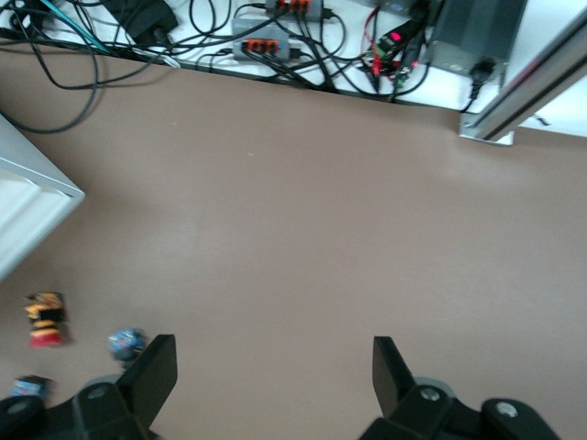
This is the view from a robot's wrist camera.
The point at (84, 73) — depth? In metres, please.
~0.610 metres
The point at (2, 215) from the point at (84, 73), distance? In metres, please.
~0.282 metres
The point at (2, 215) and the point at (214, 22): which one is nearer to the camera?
The point at (2, 215)
